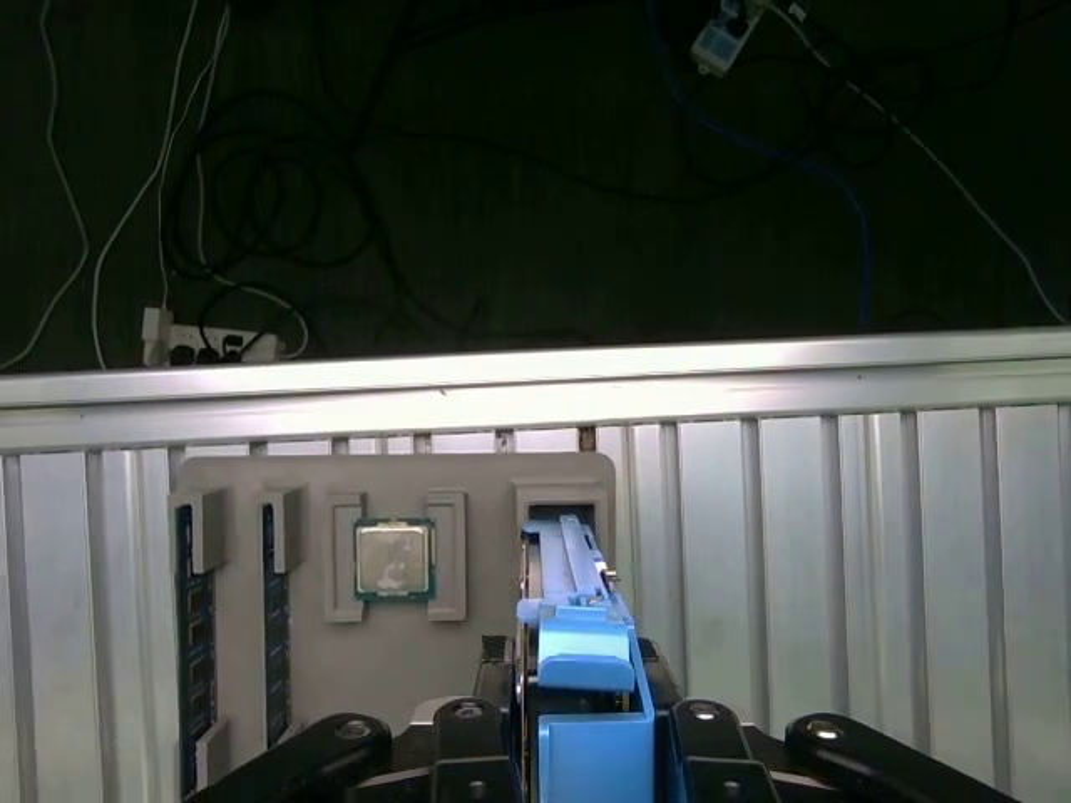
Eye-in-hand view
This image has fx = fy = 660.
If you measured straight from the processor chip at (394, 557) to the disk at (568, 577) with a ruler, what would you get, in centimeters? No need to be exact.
14 centimeters.

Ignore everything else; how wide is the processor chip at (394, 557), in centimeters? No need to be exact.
3 centimeters.

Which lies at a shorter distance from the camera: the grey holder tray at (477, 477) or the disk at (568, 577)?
The disk.

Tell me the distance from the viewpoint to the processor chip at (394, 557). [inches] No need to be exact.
12 inches.

